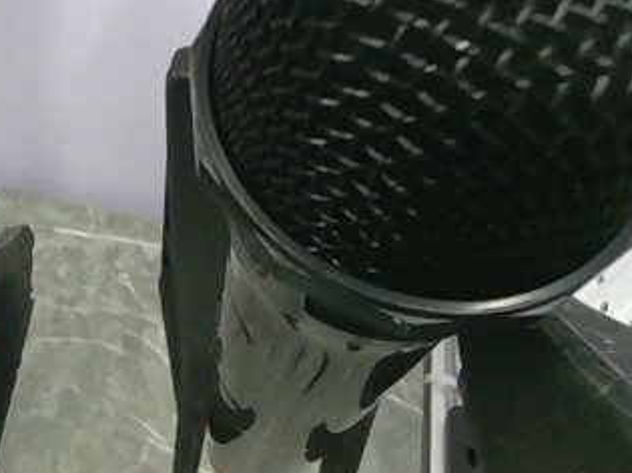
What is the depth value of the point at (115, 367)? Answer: 602 millimetres or so.
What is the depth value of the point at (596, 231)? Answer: 79 millimetres or so.
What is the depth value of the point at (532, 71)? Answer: 65 millimetres or so.
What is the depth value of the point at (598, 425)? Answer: 86 millimetres or so.
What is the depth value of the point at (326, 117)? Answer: 70 millimetres or so.
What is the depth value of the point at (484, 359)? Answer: 131 millimetres or so.
